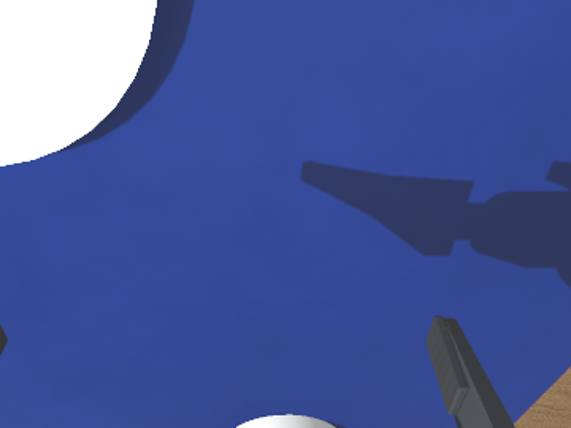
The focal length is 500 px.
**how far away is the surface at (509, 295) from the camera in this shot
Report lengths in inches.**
11 in

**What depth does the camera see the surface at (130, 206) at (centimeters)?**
23 cm

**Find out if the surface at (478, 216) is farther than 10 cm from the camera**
Yes

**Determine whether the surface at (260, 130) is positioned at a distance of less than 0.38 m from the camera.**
Yes

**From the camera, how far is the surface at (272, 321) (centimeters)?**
28 cm

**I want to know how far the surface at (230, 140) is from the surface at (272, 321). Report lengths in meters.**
0.12 m

